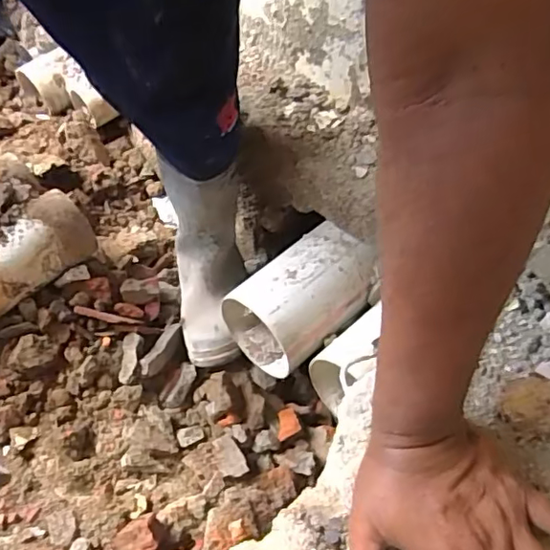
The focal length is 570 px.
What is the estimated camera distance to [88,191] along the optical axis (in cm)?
108.1

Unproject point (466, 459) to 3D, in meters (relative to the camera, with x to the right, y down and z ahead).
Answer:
(0.118, 0.114, 0.350)

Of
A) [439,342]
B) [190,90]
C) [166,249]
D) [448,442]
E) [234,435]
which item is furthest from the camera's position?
[166,249]

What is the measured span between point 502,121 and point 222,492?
25.03 inches

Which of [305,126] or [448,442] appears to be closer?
[448,442]

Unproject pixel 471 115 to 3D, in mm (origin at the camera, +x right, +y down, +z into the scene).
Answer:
(78, -63, 230)

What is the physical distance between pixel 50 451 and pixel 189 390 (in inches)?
8.38

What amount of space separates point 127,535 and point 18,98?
96.1cm

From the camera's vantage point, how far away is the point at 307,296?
2.471 ft

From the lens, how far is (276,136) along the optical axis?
2.662 feet

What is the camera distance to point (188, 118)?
66.1 cm

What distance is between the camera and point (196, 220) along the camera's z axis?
841 mm

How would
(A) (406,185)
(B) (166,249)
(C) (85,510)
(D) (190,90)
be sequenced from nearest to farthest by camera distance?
1. (A) (406,185)
2. (D) (190,90)
3. (C) (85,510)
4. (B) (166,249)

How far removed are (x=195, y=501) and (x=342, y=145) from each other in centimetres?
51.0

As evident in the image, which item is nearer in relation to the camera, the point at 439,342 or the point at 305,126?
the point at 439,342

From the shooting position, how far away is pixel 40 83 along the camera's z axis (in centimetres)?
117.9

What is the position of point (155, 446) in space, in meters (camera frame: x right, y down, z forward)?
(-0.164, 0.235, 0.764)

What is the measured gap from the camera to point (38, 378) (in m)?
0.800

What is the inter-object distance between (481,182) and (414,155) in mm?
32

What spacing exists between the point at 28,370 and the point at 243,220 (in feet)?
1.430

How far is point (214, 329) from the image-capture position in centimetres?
84.7

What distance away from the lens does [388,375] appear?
335 mm
